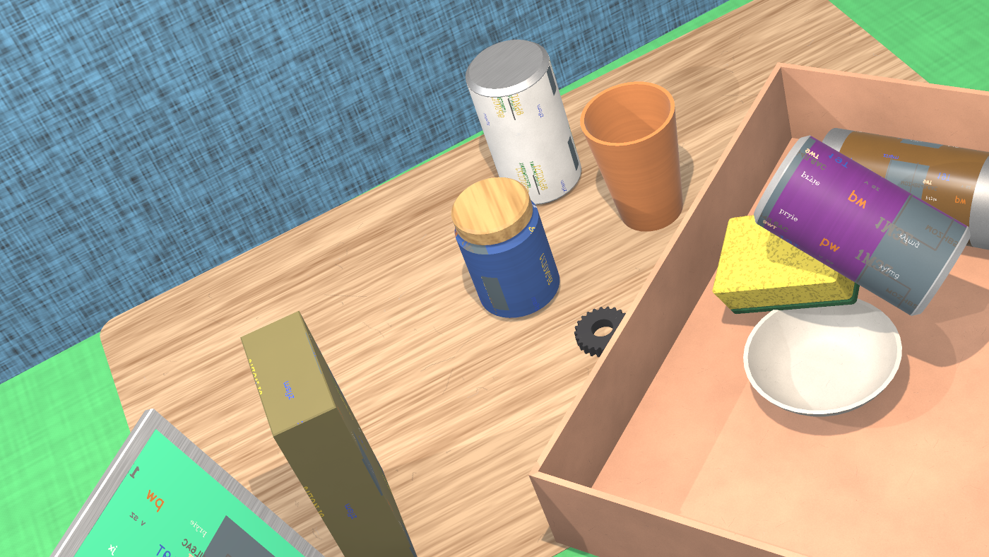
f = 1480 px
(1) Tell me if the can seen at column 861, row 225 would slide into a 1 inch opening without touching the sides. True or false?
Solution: false
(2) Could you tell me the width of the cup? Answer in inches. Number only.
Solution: 2.4
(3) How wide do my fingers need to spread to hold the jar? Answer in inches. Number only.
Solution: 2.4
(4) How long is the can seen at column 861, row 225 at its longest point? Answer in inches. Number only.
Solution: 4.8
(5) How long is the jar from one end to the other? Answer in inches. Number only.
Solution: 4.2
